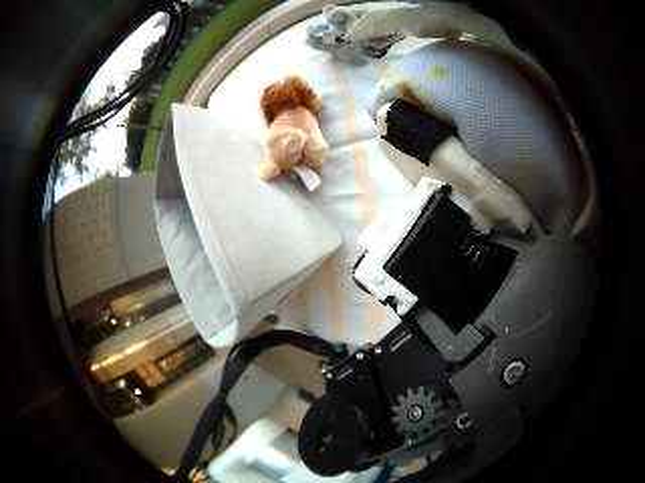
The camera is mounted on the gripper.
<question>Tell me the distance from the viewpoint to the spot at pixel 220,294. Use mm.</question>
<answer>247 millimetres</answer>
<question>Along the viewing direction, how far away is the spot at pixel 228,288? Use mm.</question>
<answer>73 millimetres</answer>
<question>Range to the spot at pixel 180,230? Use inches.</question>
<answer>10.0 inches</answer>
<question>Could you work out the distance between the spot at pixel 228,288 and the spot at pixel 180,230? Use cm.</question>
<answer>31.2 centimetres</answer>
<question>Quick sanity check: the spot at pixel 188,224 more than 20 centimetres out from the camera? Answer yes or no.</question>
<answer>Yes</answer>
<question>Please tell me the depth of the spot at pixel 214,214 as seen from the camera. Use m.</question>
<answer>0.089 metres</answer>
